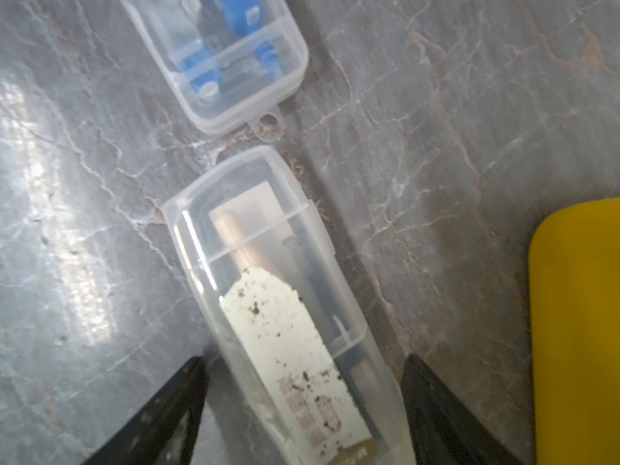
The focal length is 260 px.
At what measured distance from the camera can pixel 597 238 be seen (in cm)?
9.3

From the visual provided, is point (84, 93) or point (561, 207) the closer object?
point (84, 93)

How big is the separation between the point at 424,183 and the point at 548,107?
5.9 centimetres

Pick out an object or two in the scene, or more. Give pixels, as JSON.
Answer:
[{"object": "clear compass case", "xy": [274, 282]}]

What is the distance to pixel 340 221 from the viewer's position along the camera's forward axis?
0.10 metres

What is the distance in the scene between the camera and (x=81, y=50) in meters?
0.08

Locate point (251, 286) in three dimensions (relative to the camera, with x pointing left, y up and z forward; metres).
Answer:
(0.017, -0.015, 0.076)

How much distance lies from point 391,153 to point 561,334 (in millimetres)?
81

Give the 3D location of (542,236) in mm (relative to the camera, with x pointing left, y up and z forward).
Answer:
(-90, -1, 106)

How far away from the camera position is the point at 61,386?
0.08m

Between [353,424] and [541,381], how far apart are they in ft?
0.25

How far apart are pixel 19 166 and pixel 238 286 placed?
0.08m

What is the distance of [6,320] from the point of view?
79mm

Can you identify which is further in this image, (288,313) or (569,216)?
(569,216)

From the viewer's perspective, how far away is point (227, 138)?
0.09m

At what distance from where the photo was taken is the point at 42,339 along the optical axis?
0.268 ft

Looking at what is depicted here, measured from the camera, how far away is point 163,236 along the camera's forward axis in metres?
0.09
